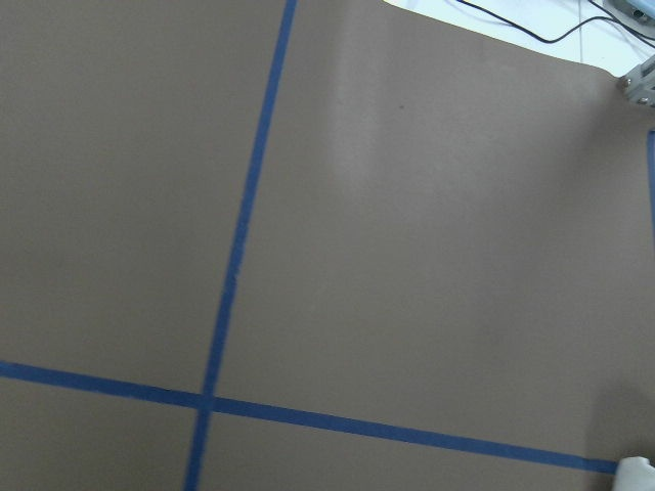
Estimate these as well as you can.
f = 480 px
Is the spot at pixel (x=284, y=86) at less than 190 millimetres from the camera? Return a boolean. False
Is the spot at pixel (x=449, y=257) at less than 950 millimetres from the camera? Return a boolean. True
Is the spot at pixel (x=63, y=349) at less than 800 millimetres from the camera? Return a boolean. True
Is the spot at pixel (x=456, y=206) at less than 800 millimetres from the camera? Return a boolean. True
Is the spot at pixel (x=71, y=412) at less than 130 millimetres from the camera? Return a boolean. False
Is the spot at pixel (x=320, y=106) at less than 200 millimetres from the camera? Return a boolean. False
